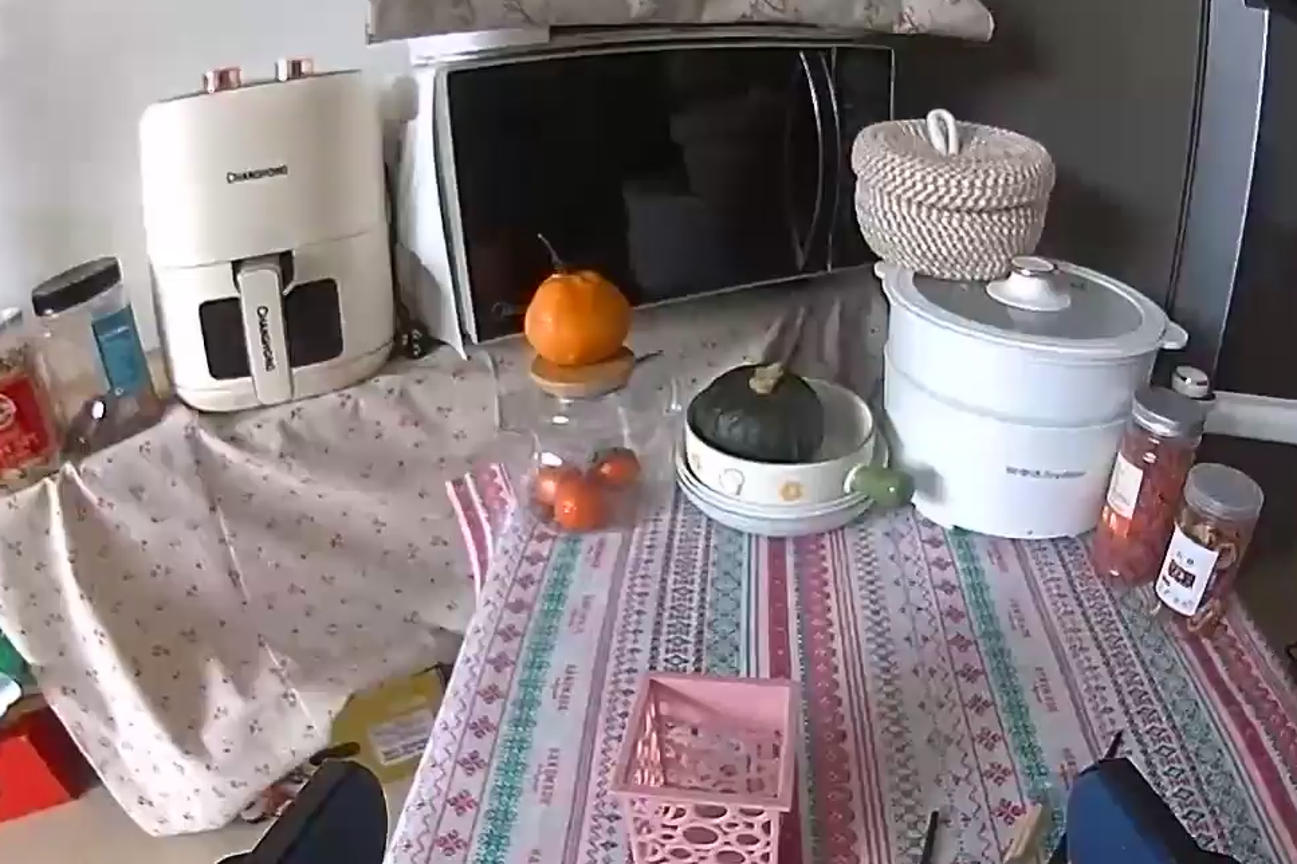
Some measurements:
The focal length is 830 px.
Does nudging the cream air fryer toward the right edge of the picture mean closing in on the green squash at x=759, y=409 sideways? yes
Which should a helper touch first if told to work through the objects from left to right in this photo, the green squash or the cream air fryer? the cream air fryer
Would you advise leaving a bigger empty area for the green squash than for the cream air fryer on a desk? no
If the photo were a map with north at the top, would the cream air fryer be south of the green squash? no
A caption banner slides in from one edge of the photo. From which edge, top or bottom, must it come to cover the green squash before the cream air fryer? bottom
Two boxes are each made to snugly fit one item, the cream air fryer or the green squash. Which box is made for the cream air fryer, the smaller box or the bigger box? the bigger box
